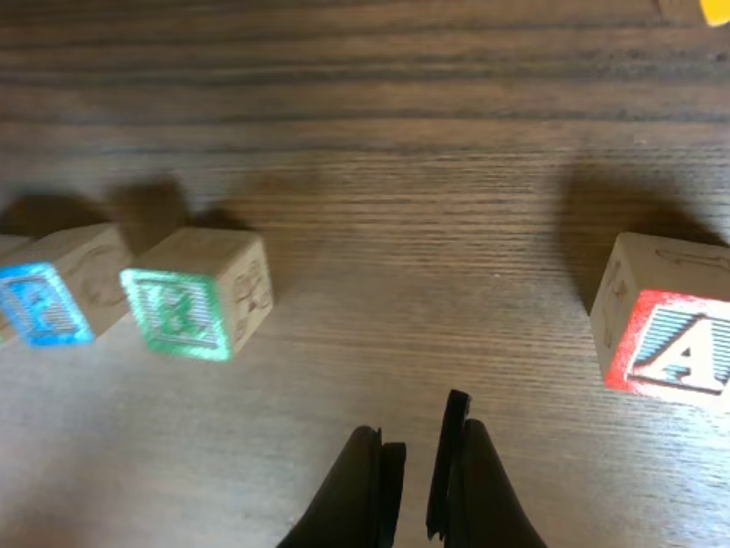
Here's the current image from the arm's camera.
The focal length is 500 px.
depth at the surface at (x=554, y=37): 0.11 m
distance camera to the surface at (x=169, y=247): 0.16 m
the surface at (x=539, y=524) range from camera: 0.20 m
